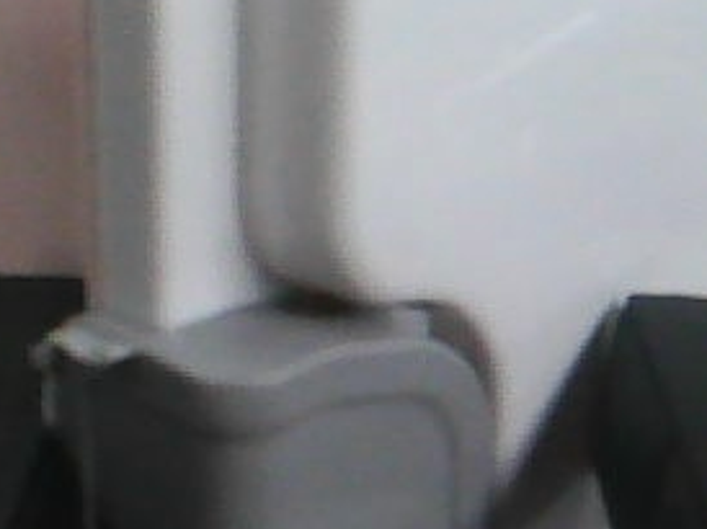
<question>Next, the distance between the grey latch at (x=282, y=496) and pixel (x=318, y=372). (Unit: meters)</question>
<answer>0.009 m</answer>
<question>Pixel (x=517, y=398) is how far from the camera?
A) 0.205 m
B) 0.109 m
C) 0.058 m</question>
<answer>B)</answer>
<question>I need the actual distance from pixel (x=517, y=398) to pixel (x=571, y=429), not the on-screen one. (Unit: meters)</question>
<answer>0.010 m</answer>
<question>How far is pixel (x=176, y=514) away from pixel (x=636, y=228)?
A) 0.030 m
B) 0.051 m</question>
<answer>B)</answer>
